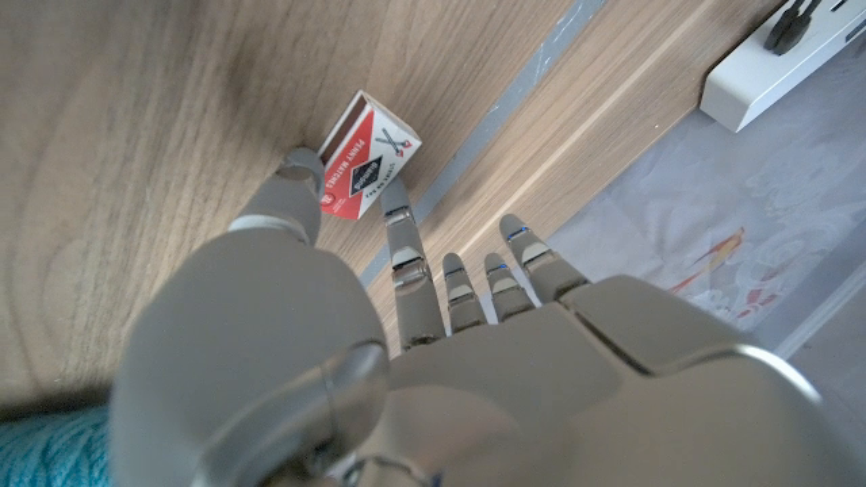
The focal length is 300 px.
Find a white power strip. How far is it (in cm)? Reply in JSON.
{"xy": [755, 75], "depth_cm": 25.3}
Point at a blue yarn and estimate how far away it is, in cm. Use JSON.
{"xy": [68, 460], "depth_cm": 15.0}
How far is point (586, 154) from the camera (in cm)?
28.2
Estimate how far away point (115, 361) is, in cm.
17.5
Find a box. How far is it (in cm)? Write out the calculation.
Pixel: (371, 144)
Endpoints: (328, 139), (386, 184)
Apparent span = sqrt((386 - 328)^2 + (184 - 139)^2) = 73 px
Actual span ≈ 3.3 cm
Distance = focal length * actual span / apparent span = 300 * 3.3 / 73 = 13.6 cm
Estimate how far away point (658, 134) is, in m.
0.34
